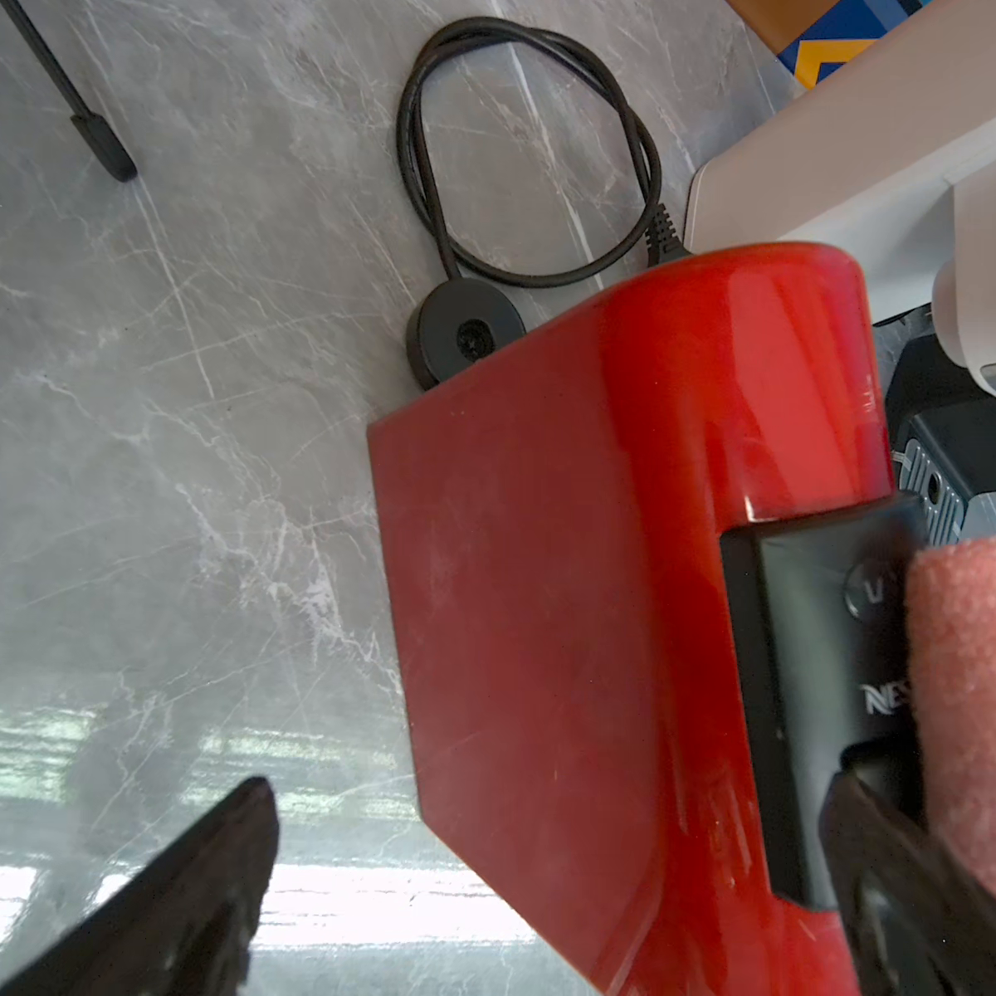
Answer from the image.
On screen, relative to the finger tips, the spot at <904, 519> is higher.
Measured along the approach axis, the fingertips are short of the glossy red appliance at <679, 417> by 5.2 cm.
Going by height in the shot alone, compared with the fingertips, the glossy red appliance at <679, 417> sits higher.
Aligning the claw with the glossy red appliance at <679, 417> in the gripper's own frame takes 2.7 cm right and 4.7 cm up.
